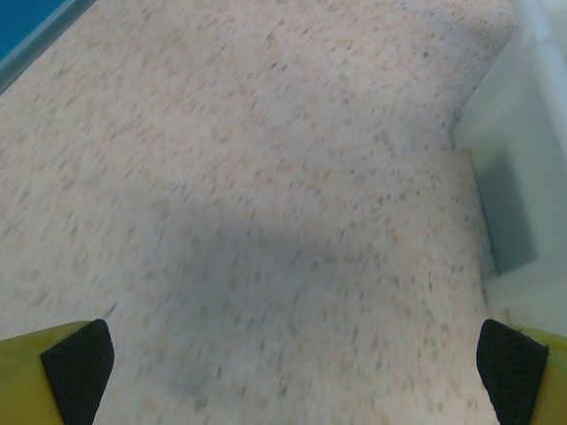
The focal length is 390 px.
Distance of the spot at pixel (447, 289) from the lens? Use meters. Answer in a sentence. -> The camera sees the spot at pixel (447, 289) at a depth of 0.188 meters.
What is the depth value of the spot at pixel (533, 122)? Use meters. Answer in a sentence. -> The spot at pixel (533, 122) lies at roughly 0.165 meters from the camera.
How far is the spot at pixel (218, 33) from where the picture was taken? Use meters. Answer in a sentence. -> The estimated depth of the spot at pixel (218, 33) from the camera is 0.253 meters.
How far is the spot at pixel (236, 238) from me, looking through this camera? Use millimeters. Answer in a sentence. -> The camera is separated from the spot at pixel (236, 238) by 195 millimeters.
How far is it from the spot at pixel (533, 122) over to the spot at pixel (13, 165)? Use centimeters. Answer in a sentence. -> The distance from the spot at pixel (533, 122) to the spot at pixel (13, 165) is 26.0 centimeters.
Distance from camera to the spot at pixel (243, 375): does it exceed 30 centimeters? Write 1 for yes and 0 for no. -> 0
